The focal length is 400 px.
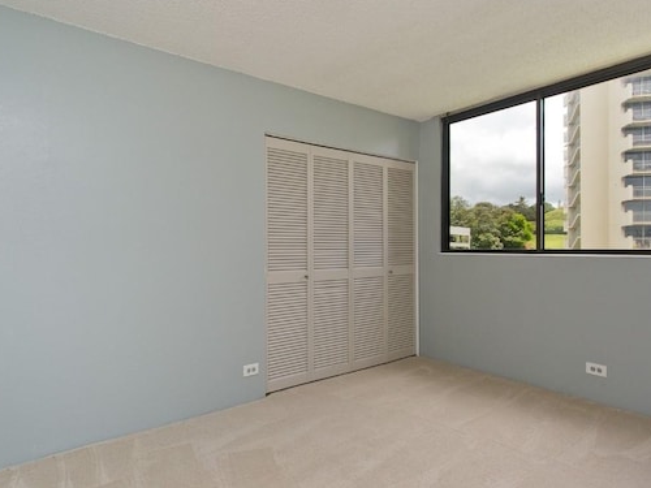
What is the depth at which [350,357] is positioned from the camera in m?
3.82

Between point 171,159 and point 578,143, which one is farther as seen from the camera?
point 578,143

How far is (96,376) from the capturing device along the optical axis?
2.34m

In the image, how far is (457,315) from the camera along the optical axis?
4.07m

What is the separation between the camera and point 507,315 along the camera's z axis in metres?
3.69

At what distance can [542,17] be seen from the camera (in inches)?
95.1

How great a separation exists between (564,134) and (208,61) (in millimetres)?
2864

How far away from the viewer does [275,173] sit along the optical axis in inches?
128

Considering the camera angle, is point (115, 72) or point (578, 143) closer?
point (115, 72)

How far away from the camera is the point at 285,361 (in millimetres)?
3331

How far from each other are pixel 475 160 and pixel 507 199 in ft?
1.71

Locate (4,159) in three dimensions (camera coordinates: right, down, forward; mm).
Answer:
(-1743, -460, 2053)

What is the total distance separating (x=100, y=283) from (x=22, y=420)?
0.84m

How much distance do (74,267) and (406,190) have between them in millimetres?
3202

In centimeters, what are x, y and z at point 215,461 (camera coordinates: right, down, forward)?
(-62, 121, 219)

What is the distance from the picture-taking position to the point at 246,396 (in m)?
3.02

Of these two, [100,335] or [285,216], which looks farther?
[285,216]

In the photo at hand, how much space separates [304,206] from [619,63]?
8.20ft

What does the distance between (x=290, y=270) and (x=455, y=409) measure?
1622mm

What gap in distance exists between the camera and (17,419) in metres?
2.07

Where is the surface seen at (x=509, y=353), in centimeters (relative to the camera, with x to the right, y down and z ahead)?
(161, 97, 367)

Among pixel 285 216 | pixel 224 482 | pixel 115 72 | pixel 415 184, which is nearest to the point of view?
pixel 224 482

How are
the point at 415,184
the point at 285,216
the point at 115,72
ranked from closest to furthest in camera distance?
the point at 115,72
the point at 285,216
the point at 415,184
